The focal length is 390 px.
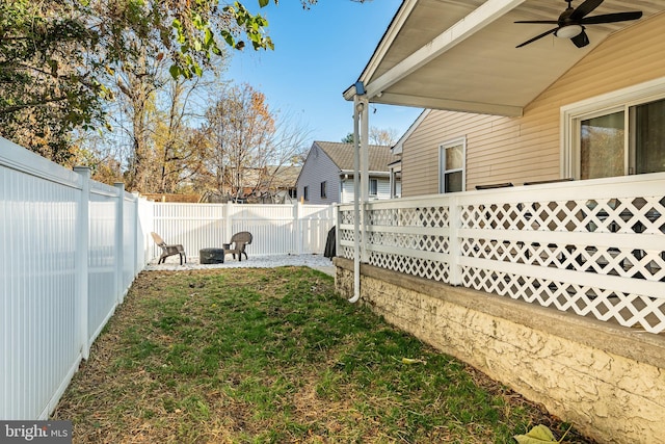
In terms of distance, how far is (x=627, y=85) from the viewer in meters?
4.87

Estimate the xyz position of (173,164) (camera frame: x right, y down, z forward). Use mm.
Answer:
(-8162, -2925, 20109)

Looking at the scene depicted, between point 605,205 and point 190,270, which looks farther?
point 190,270

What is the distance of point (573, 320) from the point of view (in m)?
2.64

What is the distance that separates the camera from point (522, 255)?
10.5 ft

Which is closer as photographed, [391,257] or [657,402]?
[657,402]

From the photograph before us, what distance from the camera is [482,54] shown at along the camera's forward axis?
5.03m

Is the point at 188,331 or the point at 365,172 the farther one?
the point at 365,172

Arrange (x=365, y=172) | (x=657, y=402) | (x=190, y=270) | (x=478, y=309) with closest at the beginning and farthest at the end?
(x=657, y=402) → (x=478, y=309) → (x=365, y=172) → (x=190, y=270)

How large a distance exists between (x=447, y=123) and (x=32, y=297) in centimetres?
781

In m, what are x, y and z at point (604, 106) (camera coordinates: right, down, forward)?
(3.60, -1.53, 5.20)

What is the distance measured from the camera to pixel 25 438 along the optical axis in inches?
83.9

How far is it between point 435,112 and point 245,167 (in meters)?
11.6

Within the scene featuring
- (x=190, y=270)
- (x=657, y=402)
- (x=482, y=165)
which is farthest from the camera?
(x=190, y=270)

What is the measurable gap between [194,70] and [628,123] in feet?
16.7

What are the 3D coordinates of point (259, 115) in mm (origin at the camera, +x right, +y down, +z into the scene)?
(-3455, -4998, 18531)

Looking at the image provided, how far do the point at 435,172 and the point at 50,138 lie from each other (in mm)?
7631

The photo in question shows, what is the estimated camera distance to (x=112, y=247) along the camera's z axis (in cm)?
498

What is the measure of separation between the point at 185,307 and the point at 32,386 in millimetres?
3706

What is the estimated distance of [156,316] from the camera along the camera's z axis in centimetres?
535

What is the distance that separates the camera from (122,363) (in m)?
3.68

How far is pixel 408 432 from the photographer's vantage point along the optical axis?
2.60 meters

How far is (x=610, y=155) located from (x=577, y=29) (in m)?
1.91
